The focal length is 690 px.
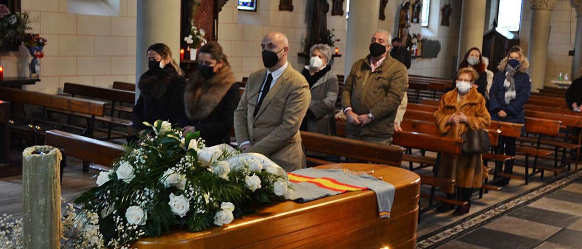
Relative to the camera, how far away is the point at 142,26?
7.49 m

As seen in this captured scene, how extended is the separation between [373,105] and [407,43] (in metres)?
13.4

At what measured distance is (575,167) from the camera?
895cm

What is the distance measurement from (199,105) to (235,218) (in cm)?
239

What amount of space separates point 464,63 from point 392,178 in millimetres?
4755

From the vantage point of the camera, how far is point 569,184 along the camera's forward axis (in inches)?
319

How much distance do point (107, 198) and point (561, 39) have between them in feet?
71.9

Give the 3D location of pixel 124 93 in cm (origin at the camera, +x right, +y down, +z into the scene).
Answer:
(-218, -41, 900)

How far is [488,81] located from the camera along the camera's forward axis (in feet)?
28.3

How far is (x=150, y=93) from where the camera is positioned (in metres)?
5.24

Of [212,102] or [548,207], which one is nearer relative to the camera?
[212,102]

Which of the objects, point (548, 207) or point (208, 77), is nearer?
point (208, 77)

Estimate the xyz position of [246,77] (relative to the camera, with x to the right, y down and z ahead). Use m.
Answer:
(-0.84, -0.88, 12.93)

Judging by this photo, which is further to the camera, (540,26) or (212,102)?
(540,26)

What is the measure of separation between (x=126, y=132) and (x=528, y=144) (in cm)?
646

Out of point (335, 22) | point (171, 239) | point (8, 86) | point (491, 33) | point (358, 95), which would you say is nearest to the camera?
point (171, 239)

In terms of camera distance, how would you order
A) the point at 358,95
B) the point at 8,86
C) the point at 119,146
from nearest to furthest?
the point at 119,146 → the point at 358,95 → the point at 8,86

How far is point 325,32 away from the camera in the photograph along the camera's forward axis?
15.5 metres

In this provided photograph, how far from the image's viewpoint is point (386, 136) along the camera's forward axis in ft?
19.3

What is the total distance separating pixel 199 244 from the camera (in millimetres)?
2439

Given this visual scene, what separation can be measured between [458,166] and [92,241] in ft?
15.1

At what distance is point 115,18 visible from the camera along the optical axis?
11.1 meters

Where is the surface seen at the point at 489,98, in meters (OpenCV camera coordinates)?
(2.38, -0.31, 8.22)
